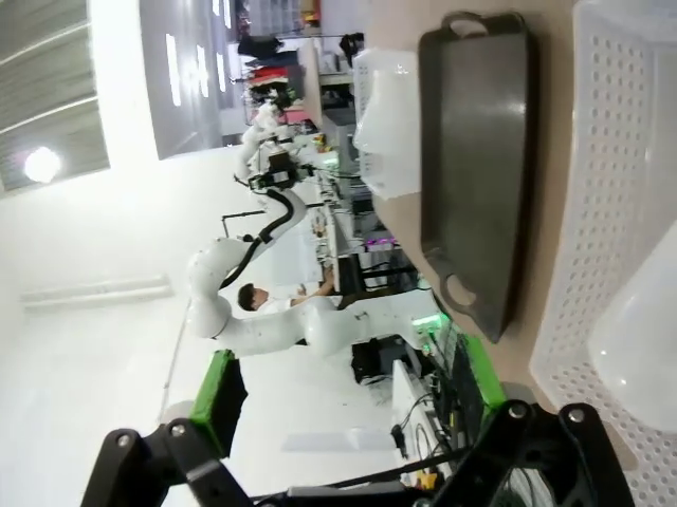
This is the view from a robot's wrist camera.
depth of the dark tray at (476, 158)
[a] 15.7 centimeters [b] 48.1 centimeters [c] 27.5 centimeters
b
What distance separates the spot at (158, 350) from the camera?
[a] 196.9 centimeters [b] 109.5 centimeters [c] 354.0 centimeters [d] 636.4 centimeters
c
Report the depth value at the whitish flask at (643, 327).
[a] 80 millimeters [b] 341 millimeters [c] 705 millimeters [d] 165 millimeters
d
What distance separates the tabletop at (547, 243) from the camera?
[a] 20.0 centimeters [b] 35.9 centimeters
b
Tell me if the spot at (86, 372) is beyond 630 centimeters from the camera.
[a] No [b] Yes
a
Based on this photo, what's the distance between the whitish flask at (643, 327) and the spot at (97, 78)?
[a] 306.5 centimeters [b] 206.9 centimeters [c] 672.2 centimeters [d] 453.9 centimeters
d
